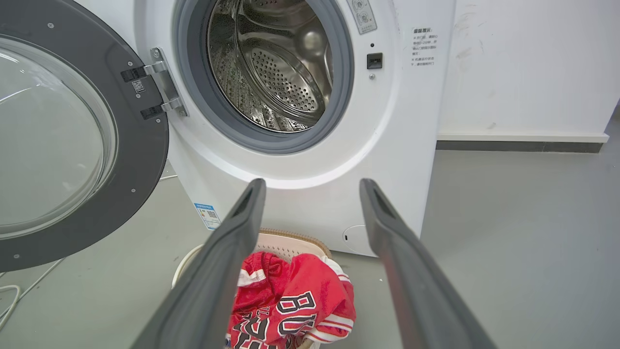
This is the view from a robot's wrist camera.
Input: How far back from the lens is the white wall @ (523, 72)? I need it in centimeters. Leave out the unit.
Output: 76.1
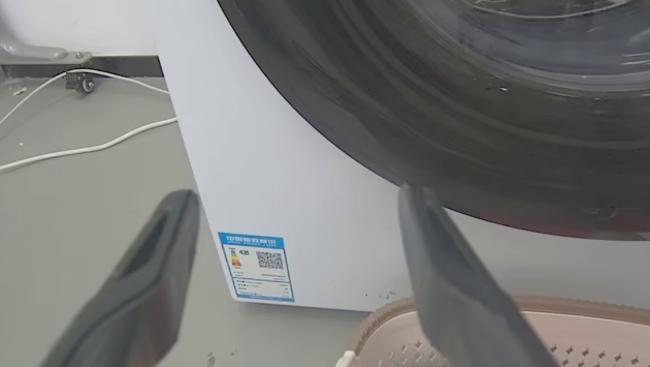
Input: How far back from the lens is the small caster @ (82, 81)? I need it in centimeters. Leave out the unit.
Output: 107.4
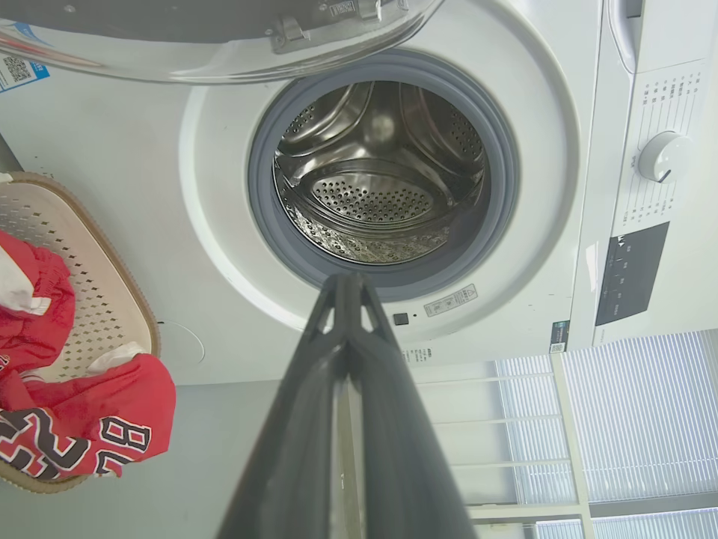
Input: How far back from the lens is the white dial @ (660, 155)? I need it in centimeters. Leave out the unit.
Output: 39.5
